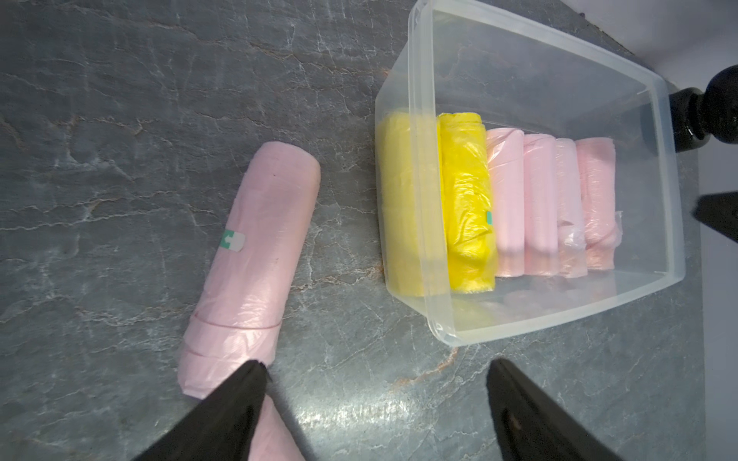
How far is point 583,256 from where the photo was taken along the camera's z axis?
0.863 feet

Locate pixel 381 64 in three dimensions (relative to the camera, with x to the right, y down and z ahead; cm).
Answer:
(1.0, -14.3, 24.4)

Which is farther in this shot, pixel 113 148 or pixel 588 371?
pixel 588 371

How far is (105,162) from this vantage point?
162mm

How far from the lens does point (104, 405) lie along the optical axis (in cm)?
15.6

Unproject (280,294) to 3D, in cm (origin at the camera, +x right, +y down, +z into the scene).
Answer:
(-5.5, 3.8, 15.8)

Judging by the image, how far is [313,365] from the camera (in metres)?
0.20

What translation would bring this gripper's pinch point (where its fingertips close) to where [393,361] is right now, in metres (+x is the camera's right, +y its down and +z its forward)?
(0.020, 0.062, 0.137)

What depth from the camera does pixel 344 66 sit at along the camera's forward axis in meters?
0.23

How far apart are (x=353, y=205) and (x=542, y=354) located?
0.29 m

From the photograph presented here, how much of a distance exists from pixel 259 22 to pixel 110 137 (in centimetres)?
13.0

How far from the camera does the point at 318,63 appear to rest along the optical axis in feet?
0.72

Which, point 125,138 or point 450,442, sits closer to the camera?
point 125,138

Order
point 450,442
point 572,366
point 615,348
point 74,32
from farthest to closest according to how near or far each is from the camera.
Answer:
point 615,348 → point 572,366 → point 450,442 → point 74,32

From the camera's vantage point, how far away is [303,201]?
16.6cm

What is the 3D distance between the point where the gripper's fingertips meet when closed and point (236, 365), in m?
0.09

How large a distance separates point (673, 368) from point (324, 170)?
0.65 meters

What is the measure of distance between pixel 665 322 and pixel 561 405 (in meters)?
0.29

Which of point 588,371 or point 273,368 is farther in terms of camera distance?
point 588,371

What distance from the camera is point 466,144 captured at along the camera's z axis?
0.690ft

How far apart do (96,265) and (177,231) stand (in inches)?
1.77

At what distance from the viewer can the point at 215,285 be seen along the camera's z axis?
14.5cm

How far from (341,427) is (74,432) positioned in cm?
16.6

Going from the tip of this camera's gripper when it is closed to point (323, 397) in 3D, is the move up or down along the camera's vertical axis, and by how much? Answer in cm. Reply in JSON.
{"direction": "down", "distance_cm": 7.7}

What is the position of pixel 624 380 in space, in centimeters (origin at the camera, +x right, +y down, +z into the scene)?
(36.8, 20.8, 37.4)

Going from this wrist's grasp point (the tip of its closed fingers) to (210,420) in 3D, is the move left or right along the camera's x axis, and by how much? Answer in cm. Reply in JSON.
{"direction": "left", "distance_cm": 4.1}

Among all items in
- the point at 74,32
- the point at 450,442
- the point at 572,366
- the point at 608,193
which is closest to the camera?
the point at 74,32
